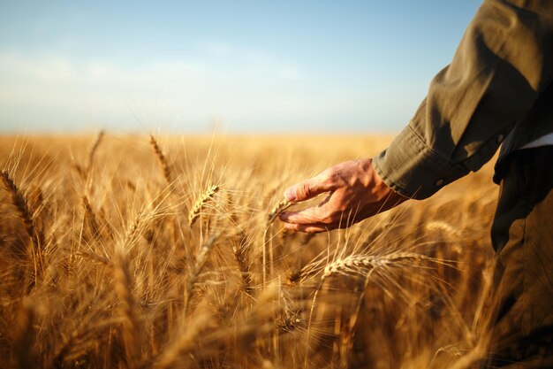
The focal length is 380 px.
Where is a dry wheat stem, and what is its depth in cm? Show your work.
Position in the image: (269, 238)
Edges: (263, 284), (282, 200)
Size in pixels = √((282 − 263)² + (284 − 200)²) = 86 px
Actual size ≈ 13.3 cm
Depth = focal length × actual size / size in pixels = 380 × 13.3 / 86 = 58.8 cm
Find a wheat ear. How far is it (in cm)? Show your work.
Position in the image: (201, 203)
Edges: (188, 223), (215, 185)
Size in pixels = √((215 − 188)² + (223 − 185)²) = 47 px
Actual size ≈ 6.8 cm
Depth = focal length × actual size / size in pixels = 380 × 6.8 / 47 = 55.0 cm
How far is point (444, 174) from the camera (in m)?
0.43
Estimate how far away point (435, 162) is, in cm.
42.8
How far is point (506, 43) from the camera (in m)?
0.39
